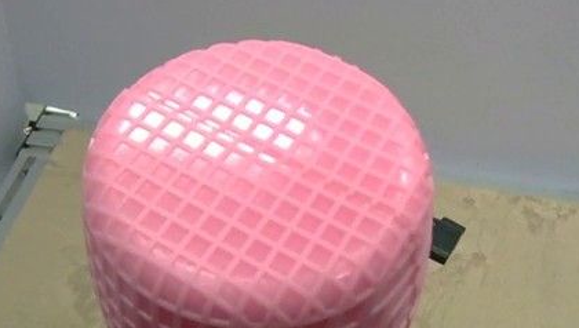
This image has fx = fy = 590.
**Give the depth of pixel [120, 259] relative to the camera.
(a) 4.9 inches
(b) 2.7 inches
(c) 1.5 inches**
(b) 2.7 inches

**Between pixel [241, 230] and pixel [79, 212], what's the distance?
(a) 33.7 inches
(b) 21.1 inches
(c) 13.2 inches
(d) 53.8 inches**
(b) 21.1 inches

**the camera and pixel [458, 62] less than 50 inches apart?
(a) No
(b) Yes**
(b) Yes

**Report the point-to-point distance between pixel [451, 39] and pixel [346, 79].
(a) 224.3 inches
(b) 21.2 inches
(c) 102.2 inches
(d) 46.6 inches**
(b) 21.2 inches

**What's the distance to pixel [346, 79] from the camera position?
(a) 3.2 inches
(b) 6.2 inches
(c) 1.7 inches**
(a) 3.2 inches

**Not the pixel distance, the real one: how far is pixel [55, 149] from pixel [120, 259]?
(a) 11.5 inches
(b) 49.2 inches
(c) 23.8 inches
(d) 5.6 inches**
(c) 23.8 inches

